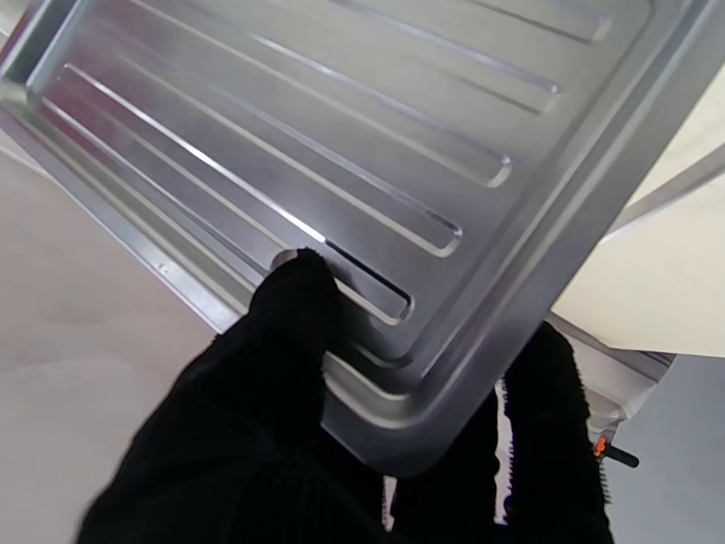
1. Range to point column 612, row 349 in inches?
Approximately 20.3 in.
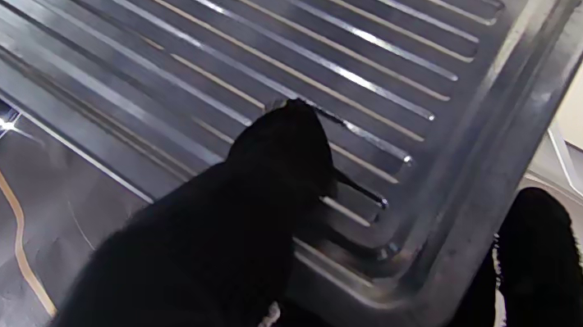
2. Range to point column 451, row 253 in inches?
Approximately 4.0 in.
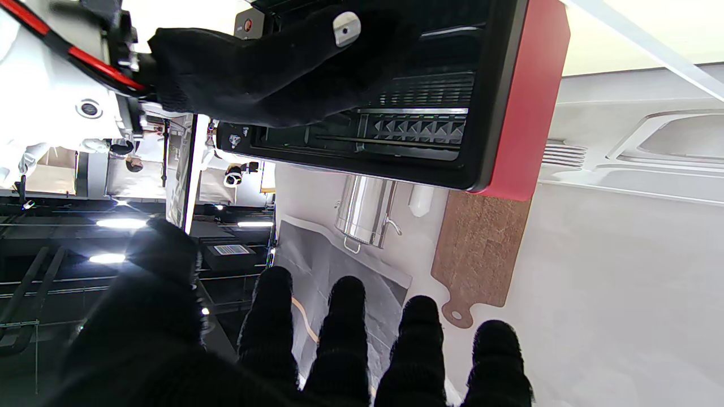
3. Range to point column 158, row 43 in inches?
Approximately 6.9 in.
